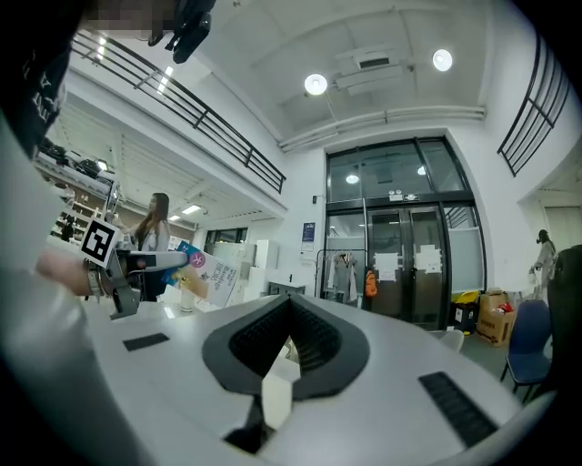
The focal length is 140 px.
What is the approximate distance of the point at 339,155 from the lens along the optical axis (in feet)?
12.14

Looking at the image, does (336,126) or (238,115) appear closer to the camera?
(238,115)

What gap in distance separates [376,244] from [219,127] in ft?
12.98

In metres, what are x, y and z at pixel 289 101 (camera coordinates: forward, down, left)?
(3.309, -3.899, 0.070)

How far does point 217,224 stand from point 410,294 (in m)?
6.45

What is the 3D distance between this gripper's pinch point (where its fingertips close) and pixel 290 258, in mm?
3129

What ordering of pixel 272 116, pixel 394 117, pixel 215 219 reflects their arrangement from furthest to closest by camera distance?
pixel 215 219
pixel 272 116
pixel 394 117

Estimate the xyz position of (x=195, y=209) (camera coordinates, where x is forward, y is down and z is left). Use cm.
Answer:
(329.0, -52.6, 261.5)

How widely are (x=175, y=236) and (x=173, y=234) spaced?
163 mm

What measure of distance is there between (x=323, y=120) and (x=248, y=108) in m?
2.43

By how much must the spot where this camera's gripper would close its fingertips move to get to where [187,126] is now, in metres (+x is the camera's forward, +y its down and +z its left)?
(1.368, -1.580, 1.550)

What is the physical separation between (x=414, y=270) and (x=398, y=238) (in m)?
0.71

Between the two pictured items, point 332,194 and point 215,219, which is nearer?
point 332,194

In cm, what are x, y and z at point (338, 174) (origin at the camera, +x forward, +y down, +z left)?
(356.3, -152.2, -129.9)

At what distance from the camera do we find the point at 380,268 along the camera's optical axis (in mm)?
2399

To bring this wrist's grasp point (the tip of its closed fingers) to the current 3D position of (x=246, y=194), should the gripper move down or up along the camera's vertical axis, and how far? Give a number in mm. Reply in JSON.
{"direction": "up", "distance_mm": 745}

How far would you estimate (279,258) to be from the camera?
3333 mm

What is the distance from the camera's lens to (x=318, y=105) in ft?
10.89

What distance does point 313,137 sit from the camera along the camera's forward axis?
139.72 inches

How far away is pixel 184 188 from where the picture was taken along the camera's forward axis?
294.7 cm

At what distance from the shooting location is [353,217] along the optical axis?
2.99m

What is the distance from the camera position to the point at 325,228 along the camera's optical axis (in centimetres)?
319.5

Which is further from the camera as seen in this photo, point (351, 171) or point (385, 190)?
point (351, 171)

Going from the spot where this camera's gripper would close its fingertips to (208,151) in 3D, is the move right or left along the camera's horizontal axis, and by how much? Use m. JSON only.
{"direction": "left", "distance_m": 1.326}

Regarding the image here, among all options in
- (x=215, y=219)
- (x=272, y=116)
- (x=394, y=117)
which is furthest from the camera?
(x=215, y=219)

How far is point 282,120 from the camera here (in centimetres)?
386.5

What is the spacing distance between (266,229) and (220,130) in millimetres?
2669
